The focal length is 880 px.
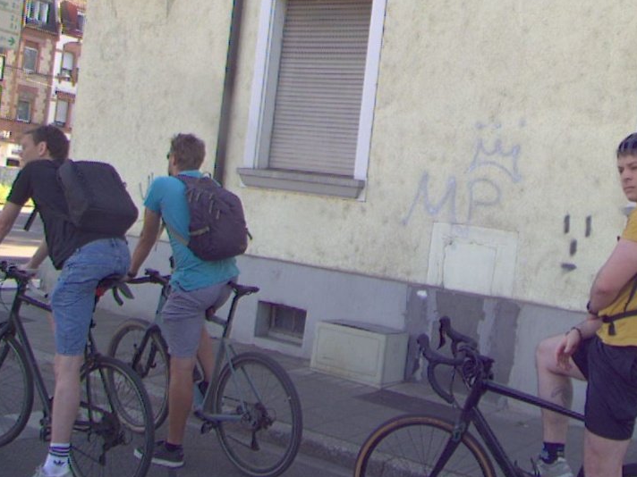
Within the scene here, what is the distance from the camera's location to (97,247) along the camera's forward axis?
4444 millimetres

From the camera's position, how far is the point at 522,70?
7203mm

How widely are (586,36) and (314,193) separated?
2.89 meters

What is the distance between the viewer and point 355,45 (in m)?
8.49

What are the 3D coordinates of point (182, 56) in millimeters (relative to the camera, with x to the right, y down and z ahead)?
(-1418, -1880, 9679)

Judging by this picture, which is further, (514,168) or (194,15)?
(194,15)

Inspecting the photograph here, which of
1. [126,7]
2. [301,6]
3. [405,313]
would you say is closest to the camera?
[405,313]

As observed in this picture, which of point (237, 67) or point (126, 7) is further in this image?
point (126, 7)

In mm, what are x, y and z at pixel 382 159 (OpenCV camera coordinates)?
(605, -700, 8040)

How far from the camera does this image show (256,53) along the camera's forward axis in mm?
9005

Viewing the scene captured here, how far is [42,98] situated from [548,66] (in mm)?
65863

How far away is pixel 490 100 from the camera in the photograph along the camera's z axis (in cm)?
738

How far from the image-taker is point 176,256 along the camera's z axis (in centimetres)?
523

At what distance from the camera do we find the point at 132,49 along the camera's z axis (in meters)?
10.2

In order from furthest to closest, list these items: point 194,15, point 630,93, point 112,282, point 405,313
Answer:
point 194,15
point 405,313
point 630,93
point 112,282

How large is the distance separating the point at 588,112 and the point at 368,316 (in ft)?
8.61

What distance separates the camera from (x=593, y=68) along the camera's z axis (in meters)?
6.82

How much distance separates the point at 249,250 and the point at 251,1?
462 cm

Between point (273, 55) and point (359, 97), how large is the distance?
1084 millimetres

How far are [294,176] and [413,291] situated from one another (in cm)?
166

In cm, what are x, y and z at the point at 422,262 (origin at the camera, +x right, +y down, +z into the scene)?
(94, 20, 775)

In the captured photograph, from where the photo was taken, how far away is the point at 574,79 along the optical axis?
6935 mm

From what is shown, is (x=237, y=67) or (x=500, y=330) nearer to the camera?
(x=500, y=330)
